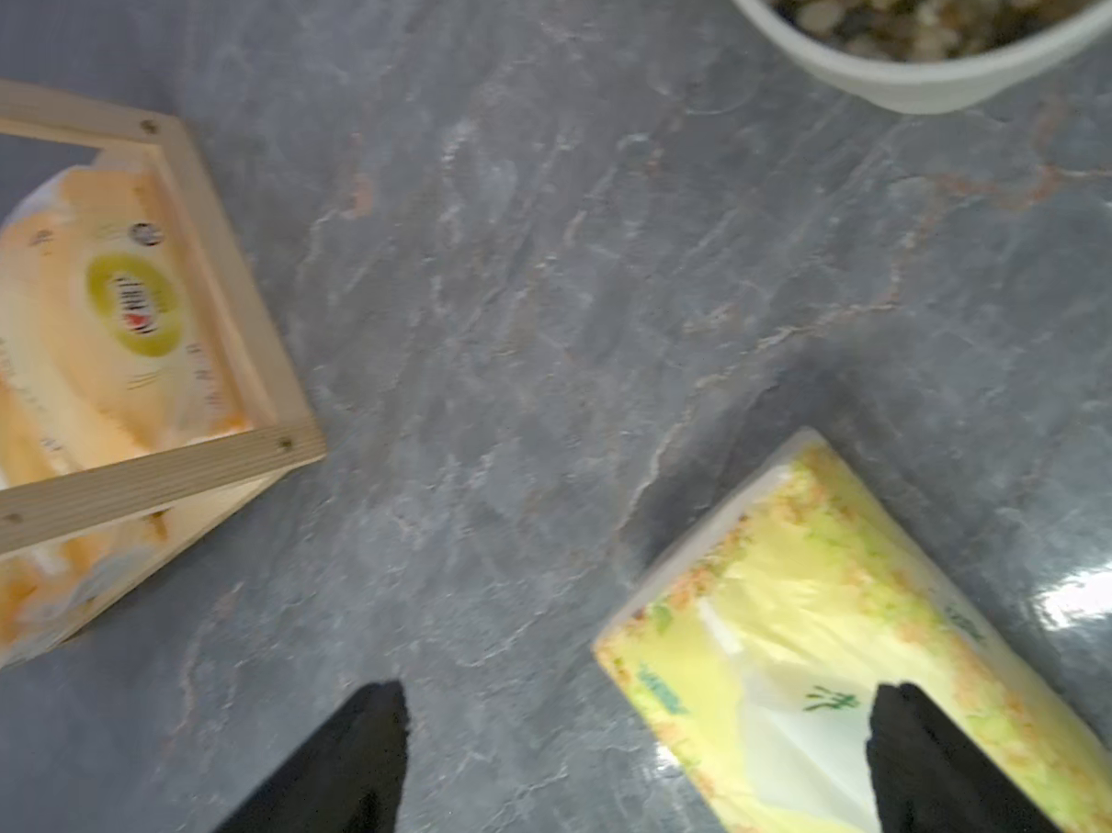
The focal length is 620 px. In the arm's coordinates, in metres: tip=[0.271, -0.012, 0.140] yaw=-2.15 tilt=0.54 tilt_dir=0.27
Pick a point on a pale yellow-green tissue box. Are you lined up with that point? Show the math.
Pale yellow-green tissue box: at (795, 604)
Going straight down, the gripper lands at: (757, 537)
Error right in the image ≈ 0.011 m
Error up in the image ≈ -0.015 m
Image right, in the arm's axes = (cos(yaw), sin(yaw)) = (cos(-2.15), sin(-2.15)) = (-0.547, -0.837)
Image up, in the arm's axes = (-sin(yaw), cos(yaw)) = (0.837, -0.547)
Move = error right * image right + error up * image up = 0.011 * (-0.547, -0.837) + (-0.015) * (0.837, -0.547) = (-0.019, -0.001) m
Goal = tip + move = (0.271, -0.012) + (-0.019, -0.001) = (0.252, -0.013) m
Distance to move = sqrt((-0.019)^2 + (-0.001)^2) = 0.019 m
Lined up (within 0.02 m)? 0.019 < 0.02, so yes
